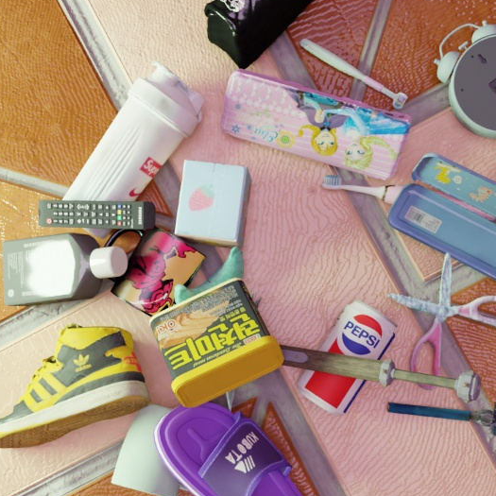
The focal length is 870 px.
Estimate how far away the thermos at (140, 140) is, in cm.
109.3
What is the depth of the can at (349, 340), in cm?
105.5
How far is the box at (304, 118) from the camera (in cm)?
109.5
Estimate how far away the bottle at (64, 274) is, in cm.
107.2
